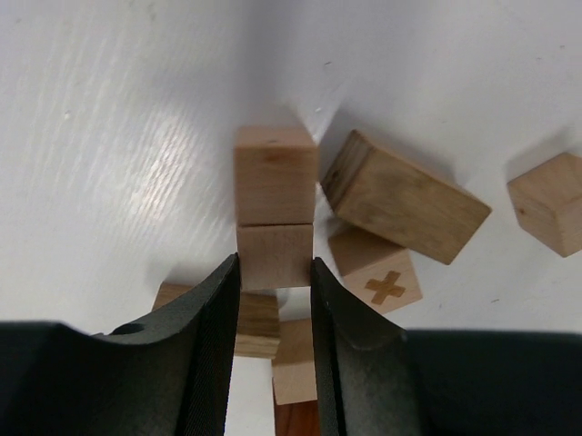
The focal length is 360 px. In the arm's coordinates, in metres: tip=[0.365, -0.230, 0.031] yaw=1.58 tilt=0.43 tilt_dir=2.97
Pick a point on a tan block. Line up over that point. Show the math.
Tan block: pixel (376, 268)
Spot straight below the gripper: (275, 262)
Offset right in the image ~ 0.042 m
Offset up in the image ~ -0.001 m
Image right, in the arm's axes = (cos(yaw), sin(yaw)) = (cos(1.58), sin(1.58)) = (-0.009, 1.000)
Image up, in the arm's axes = (-sin(yaw), cos(yaw)) = (-1.000, -0.009)
Move = offset right * image right + offset up * image up = 0.042 * (-0.009, 1.000) + (-0.001) * (-1.000, -0.009) = (0.001, 0.042) m
Goal = tip + move = (0.365, -0.230) + (0.001, 0.042) = (0.366, -0.188) m
Distance to move = sqrt(0.001**2 + 0.042**2) = 0.042 m
Lined up before moving (within 0.02 m)? 0.042 >= 0.02, so no
